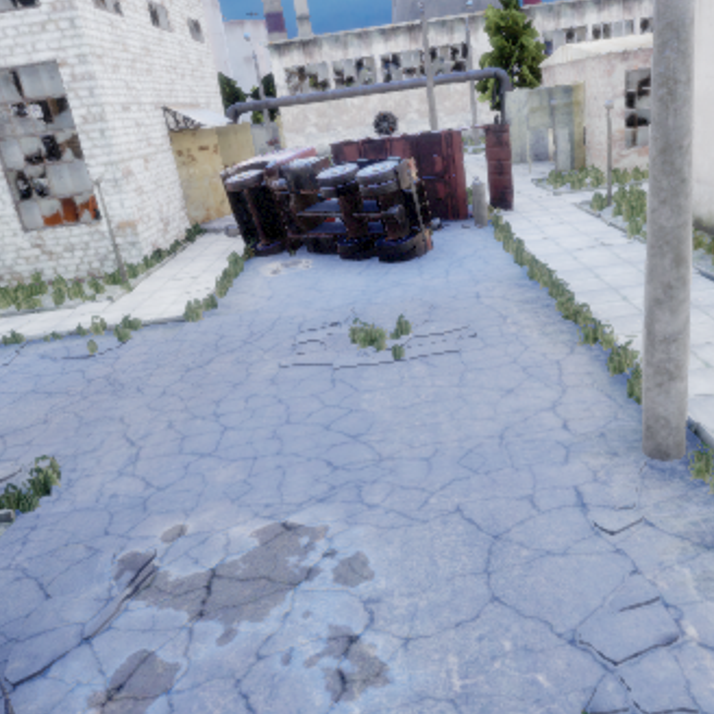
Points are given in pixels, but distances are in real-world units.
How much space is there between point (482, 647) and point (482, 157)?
45.2 m

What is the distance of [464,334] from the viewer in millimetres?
13594

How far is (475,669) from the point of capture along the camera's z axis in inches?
222

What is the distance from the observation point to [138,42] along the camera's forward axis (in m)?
28.0

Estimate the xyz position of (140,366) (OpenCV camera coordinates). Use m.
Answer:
(-4.46, 0.24, 14.79)

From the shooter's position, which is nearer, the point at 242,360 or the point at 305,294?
the point at 242,360

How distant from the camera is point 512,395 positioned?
35.0 ft

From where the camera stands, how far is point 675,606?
5.92 m

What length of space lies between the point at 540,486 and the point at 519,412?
2099mm

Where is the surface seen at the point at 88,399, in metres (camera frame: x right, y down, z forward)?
(-5.00, 0.83, 13.36)

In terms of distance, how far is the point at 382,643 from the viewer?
6.10m

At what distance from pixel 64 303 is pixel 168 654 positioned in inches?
690

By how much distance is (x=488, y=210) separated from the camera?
25.0m

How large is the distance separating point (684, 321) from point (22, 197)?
29.6 meters

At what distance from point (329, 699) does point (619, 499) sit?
154 inches

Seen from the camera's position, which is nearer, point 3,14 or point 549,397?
point 549,397

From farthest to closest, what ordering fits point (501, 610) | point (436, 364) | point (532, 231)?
point (532, 231), point (436, 364), point (501, 610)

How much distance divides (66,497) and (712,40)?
58.3 ft

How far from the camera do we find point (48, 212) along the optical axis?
27796 millimetres

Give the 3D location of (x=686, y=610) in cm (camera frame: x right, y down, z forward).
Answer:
(291, 223, 585)

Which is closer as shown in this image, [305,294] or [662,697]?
[662,697]

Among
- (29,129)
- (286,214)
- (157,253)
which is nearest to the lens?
(286,214)

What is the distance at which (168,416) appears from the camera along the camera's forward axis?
11941 millimetres
